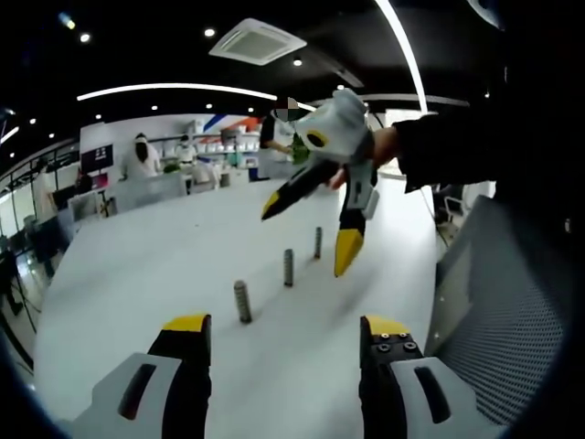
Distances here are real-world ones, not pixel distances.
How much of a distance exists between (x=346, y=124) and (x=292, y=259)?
0.186 meters

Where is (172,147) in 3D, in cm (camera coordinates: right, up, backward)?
(-288.6, 194.6, -381.3)

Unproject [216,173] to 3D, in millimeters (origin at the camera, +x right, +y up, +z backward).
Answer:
(-1168, 850, -2813)

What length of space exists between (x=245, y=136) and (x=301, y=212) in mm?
4421

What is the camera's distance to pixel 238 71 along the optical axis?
278.9cm

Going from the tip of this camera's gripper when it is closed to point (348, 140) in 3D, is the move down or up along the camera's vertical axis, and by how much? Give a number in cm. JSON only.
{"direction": "up", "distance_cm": 15.2}

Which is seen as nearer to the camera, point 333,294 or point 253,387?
point 253,387

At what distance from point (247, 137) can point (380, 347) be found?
502.8cm

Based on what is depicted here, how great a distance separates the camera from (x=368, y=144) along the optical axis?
20.3 centimetres

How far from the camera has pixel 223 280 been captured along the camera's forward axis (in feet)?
0.955

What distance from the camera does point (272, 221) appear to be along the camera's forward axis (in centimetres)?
56.4

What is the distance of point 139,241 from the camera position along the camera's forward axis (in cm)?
42.4

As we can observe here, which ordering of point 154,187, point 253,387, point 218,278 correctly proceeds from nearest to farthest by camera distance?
point 253,387 → point 218,278 → point 154,187

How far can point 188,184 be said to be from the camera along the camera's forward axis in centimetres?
260.7

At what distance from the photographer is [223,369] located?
0.144m

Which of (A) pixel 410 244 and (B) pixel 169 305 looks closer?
(B) pixel 169 305

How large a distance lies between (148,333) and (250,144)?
504.5 cm

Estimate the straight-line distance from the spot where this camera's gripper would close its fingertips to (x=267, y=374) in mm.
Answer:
89

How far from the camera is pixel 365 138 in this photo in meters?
0.193

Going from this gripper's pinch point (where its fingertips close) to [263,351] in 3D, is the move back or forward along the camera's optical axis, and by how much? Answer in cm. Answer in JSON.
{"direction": "forward", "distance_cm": 5.5}

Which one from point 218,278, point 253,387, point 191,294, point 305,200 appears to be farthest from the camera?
point 305,200

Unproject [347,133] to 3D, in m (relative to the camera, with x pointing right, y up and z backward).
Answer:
(0.062, 0.101, -0.185)

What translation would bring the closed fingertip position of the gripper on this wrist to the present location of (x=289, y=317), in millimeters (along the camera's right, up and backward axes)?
(-5, -52, -104)

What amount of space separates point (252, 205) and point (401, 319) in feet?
2.237

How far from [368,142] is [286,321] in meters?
0.235

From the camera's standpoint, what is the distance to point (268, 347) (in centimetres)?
17.6
